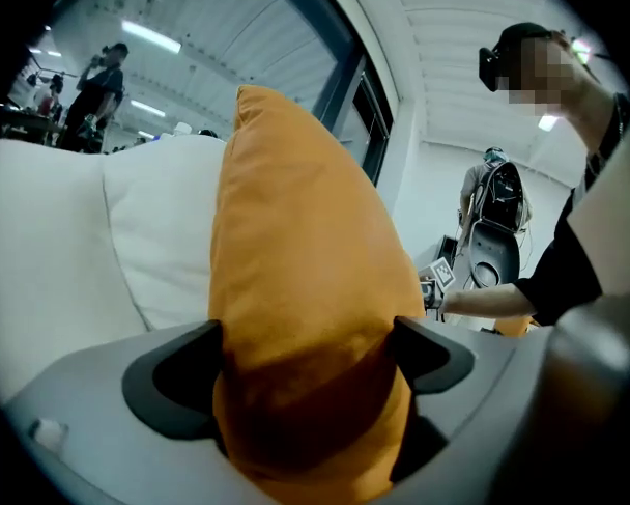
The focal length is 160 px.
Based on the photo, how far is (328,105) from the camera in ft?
2.599

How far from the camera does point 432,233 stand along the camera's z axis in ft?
6.491

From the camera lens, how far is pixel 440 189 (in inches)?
75.54

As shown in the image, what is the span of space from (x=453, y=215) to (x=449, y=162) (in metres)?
0.911

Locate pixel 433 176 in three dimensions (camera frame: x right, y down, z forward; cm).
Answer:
(188.4, -119.7, 197.3)

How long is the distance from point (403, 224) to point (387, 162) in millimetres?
930

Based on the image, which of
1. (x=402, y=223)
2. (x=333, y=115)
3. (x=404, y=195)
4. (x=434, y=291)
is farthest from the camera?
(x=402, y=223)

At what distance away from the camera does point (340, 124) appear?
799 millimetres

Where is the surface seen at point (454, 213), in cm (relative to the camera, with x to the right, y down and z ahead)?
(206.1, -57.4, 181.5)

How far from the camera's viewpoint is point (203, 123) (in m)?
3.084

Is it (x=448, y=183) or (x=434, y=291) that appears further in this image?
(x=448, y=183)

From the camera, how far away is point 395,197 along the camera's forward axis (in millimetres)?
1392

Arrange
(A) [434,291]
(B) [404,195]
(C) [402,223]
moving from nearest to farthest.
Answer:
(A) [434,291], (B) [404,195], (C) [402,223]

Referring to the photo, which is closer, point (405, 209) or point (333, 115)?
point (333, 115)

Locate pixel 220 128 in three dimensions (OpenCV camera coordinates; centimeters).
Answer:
(-276.5, -359.7, 338.5)

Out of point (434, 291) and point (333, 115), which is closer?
point (434, 291)

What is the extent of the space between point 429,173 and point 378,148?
1.269 meters

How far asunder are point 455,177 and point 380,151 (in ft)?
4.961

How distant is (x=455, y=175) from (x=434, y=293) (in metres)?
2.772

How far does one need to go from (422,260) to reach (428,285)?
219.6cm

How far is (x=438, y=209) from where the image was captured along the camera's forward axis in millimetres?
1938

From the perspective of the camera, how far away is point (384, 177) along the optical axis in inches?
57.35

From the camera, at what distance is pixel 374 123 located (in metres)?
1.237
